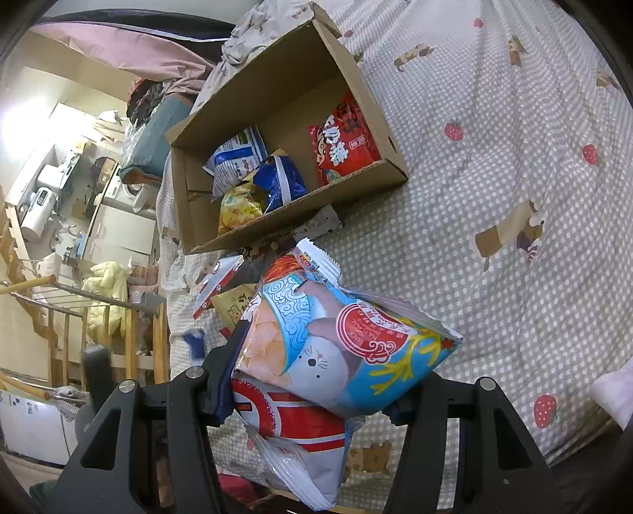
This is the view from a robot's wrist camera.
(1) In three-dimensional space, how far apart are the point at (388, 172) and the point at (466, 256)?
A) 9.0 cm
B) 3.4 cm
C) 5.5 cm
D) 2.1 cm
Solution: A)
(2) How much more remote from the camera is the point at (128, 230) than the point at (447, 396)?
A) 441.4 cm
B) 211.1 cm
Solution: B)
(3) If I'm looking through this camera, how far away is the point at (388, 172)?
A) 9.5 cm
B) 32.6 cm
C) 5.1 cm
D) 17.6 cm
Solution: D)
